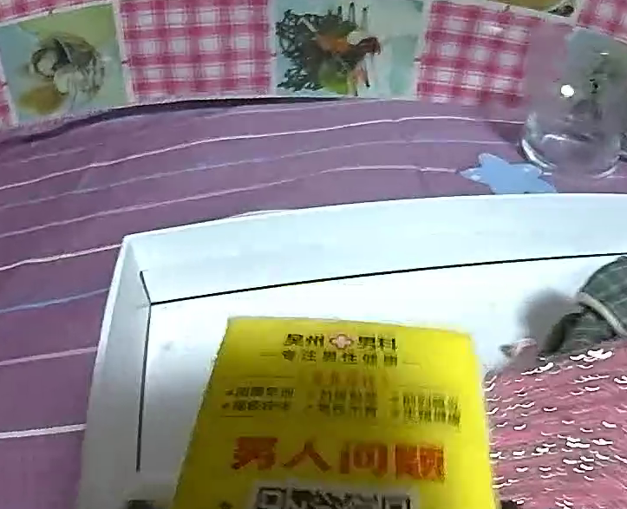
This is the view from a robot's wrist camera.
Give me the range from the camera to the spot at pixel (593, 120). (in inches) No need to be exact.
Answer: 12 in
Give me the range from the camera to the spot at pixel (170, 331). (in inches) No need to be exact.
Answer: 9 in
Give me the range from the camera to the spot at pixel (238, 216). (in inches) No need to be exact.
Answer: 12 in
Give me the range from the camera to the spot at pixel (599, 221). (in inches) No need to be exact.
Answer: 10 in
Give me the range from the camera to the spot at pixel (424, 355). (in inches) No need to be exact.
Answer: 5 in
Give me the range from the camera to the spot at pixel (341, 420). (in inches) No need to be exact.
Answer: 4 in
